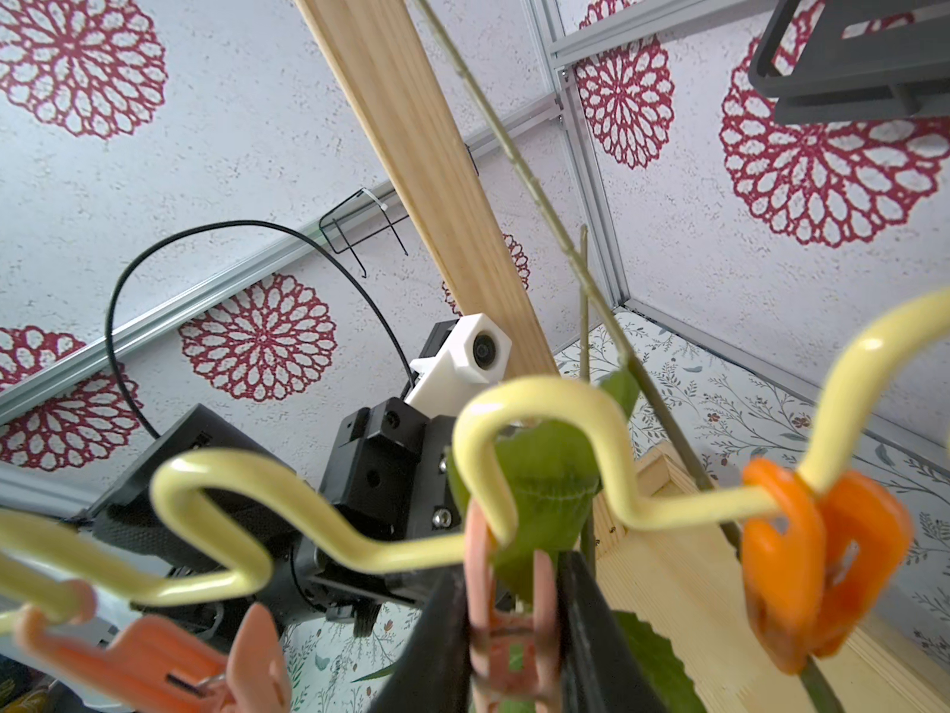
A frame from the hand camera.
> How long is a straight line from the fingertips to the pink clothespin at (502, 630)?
approximately 17 mm
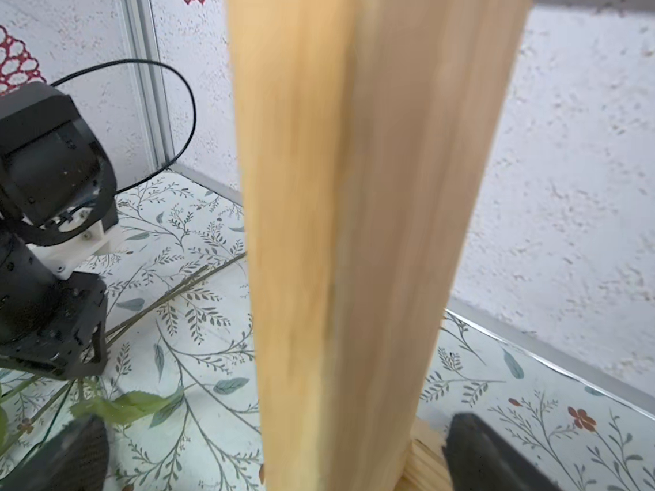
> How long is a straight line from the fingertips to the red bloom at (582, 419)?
approximately 344 mm
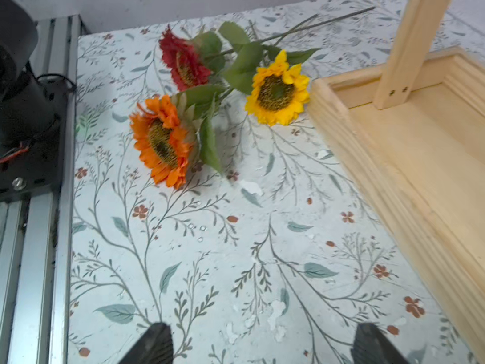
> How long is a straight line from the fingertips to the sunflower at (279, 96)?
approximately 331 mm
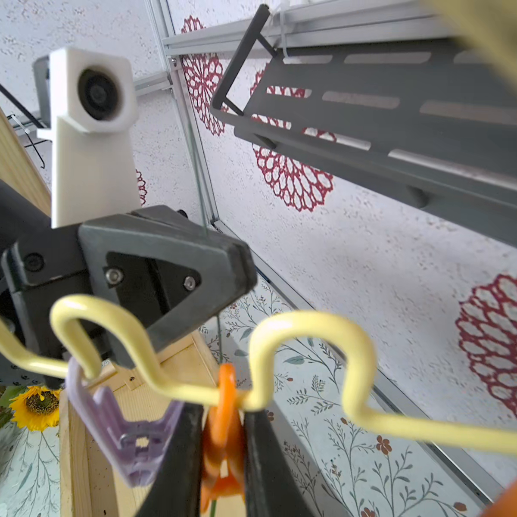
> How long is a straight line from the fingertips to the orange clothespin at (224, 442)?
approximately 19 mm
